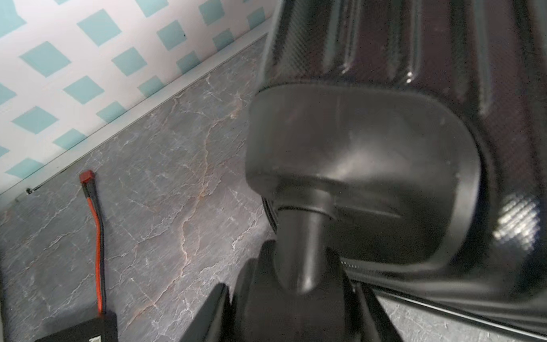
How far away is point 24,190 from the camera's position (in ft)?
1.137

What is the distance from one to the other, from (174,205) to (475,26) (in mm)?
299

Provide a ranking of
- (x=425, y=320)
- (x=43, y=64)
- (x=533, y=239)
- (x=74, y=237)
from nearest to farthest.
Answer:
(x=533, y=239) < (x=425, y=320) < (x=43, y=64) < (x=74, y=237)

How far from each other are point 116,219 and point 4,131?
15.1 cm

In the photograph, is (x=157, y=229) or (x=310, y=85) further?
(x=157, y=229)

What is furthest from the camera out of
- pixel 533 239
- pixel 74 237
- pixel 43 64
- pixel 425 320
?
pixel 74 237

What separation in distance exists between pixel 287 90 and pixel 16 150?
39.3 centimetres

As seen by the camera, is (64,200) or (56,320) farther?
(64,200)

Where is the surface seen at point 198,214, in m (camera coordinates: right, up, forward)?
(-0.082, -0.044, 0.303)

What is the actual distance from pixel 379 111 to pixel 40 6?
319 millimetres

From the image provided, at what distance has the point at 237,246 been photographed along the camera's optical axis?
0.289 m

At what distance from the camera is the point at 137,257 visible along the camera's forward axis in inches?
11.69

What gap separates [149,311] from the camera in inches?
11.06

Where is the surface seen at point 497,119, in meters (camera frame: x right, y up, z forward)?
(0.061, 0.013, 0.069)

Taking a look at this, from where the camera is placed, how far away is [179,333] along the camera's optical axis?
27.2 centimetres

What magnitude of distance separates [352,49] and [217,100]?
0.929ft

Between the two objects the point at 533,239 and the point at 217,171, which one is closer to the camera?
the point at 533,239

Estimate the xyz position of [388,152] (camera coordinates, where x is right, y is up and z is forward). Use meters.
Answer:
(0.032, 0.005, 0.073)

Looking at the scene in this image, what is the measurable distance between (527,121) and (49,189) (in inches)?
16.64

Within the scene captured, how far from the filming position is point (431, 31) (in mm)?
79

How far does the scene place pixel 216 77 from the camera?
1.157 feet

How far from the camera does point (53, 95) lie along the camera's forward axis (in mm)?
307

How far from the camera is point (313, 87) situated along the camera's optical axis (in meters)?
0.080
